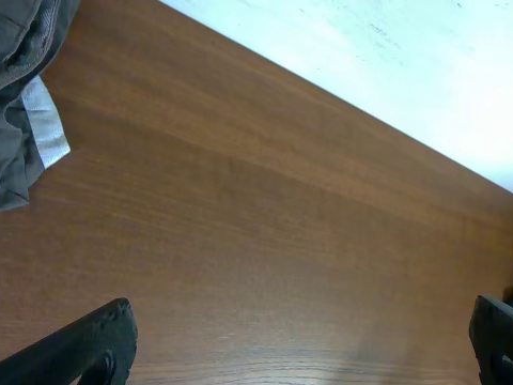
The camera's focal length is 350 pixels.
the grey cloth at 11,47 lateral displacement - 23 centimetres left
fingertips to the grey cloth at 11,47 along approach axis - 22 centimetres
